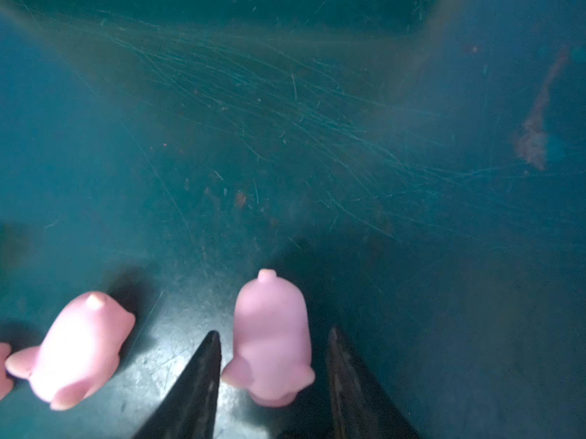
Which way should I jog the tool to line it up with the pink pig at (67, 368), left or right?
left
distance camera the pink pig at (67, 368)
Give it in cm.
10.2
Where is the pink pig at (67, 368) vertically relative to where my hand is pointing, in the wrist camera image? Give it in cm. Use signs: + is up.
-1.6
